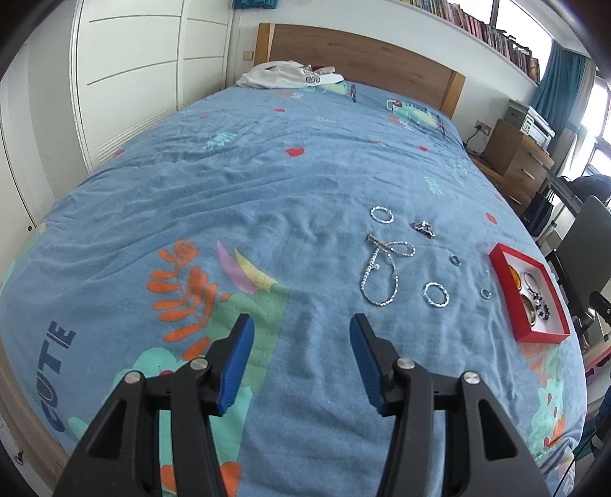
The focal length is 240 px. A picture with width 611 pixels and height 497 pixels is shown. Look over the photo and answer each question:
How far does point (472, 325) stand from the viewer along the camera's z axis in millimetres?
251

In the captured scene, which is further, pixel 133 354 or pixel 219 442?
pixel 133 354

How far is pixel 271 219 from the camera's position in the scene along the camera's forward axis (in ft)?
1.04

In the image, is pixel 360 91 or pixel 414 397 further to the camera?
pixel 360 91

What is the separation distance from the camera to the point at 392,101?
1.08 m

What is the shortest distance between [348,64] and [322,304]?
1747 mm

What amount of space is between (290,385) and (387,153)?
2.011ft

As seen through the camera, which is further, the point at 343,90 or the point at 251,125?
the point at 343,90

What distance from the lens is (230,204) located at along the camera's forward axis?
0.33 metres

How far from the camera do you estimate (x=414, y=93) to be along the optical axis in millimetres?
1261

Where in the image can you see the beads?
(541, 308)

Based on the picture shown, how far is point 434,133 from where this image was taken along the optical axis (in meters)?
1.02

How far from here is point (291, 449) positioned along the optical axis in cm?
15.1

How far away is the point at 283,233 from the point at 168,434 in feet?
0.89

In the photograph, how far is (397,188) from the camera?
0.44 metres

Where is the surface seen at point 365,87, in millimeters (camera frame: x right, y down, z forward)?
(390, -1040, 1127)

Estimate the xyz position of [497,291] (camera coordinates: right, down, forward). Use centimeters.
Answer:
(33.3, 5.9, 29.5)

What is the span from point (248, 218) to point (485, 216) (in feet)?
1.95
